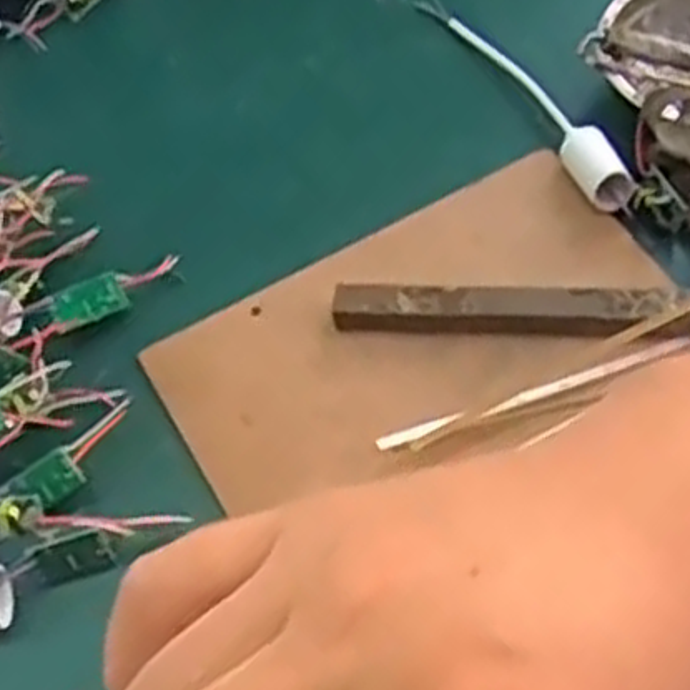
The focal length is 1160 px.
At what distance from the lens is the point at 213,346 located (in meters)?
0.628

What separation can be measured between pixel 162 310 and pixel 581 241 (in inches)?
9.19

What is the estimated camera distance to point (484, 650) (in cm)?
16.8

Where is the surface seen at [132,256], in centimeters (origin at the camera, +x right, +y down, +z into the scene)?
(-11.9, -5.0, 66.8)

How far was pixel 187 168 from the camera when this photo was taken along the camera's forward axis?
71.2cm

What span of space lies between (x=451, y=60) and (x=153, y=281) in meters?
0.236

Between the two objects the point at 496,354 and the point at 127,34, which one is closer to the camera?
the point at 496,354

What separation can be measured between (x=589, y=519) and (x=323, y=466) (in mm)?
397

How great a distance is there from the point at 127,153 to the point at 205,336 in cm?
15.6

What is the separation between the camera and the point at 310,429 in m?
0.592

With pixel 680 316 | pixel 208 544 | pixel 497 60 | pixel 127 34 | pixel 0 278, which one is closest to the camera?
pixel 208 544

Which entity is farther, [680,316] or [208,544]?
[680,316]

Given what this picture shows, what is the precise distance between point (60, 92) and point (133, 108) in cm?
4.9

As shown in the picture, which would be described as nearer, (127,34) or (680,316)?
(680,316)

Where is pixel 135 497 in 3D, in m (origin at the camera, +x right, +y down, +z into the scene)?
(-0.103, 0.076, 0.581)

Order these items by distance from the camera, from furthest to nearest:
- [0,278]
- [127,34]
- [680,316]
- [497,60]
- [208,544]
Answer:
1. [127,34]
2. [497,60]
3. [0,278]
4. [680,316]
5. [208,544]

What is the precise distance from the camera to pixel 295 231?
0.672 meters

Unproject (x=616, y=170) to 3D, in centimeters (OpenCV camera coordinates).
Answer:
(14.8, -9.6, 62.3)

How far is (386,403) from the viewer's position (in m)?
0.593

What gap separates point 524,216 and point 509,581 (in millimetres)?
486

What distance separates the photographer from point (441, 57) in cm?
73.0

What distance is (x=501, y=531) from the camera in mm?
186

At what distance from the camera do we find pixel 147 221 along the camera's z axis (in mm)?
685
